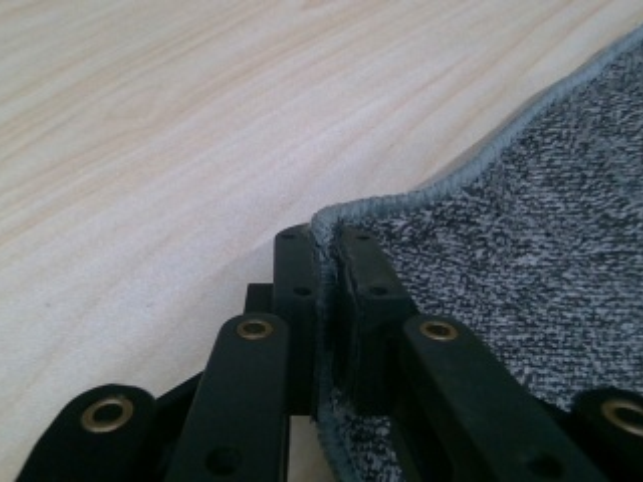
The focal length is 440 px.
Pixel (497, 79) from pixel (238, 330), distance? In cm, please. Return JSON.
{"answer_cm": 13.7}
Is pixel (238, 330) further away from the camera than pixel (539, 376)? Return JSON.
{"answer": false}
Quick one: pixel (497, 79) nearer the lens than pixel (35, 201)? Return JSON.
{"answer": false}
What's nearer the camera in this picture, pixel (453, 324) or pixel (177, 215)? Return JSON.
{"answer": "pixel (453, 324)"}
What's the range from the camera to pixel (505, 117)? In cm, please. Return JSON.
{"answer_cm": 15.1}
